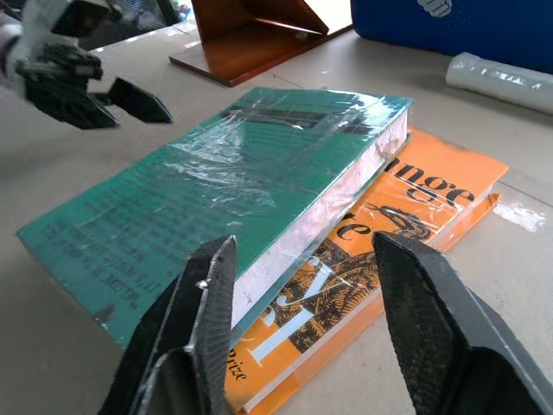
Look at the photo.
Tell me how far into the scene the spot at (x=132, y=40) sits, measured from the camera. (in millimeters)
656
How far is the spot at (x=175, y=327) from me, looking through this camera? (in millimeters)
63
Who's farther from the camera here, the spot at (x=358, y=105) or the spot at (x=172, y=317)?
spot at (x=358, y=105)
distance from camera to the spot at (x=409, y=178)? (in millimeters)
228
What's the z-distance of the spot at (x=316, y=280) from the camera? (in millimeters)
180
